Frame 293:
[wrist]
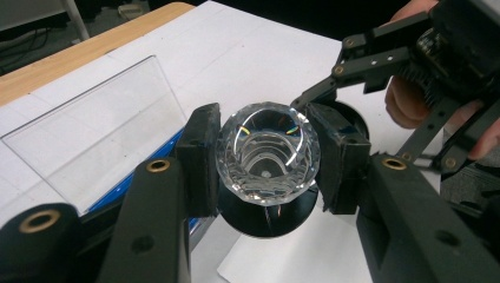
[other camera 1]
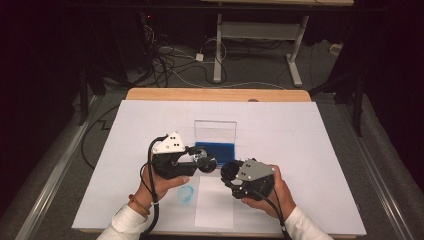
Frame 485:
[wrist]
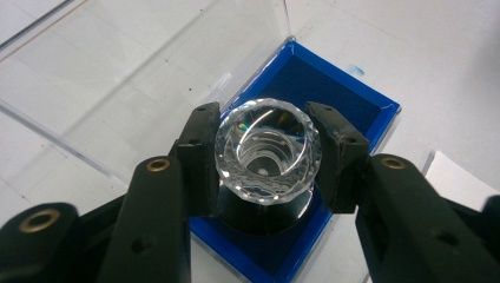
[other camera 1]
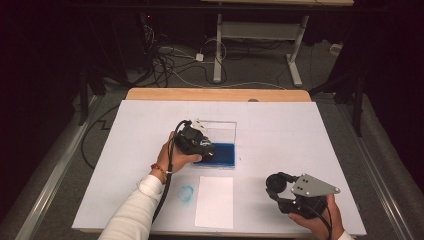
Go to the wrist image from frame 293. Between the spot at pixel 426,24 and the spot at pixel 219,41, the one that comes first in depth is the spot at pixel 426,24.
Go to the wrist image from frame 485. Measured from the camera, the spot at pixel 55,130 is 0.162 metres away.
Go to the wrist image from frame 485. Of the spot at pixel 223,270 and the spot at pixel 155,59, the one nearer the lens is the spot at pixel 223,270.
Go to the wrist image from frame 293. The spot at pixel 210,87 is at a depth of 0.368 metres.
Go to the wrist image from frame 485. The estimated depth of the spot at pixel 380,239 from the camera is 0.069 metres.
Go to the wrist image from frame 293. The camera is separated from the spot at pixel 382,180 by 0.071 metres.
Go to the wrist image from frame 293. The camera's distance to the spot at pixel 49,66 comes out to 0.400 metres.
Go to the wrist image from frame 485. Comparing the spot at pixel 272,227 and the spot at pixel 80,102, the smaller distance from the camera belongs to the spot at pixel 272,227.
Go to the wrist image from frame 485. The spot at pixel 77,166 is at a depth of 0.154 metres.
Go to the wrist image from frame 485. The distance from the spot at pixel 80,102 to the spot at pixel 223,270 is 0.141 metres.
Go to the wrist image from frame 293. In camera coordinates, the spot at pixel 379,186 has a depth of 0.072 metres.
